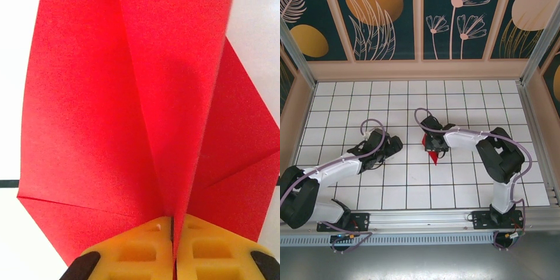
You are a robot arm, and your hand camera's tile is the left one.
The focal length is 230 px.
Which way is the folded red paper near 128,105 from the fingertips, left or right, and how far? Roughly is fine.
Estimate: 2 centimeters to the left.

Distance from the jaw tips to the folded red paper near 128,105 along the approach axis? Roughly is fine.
The folded red paper near 128,105: 2 centimeters.

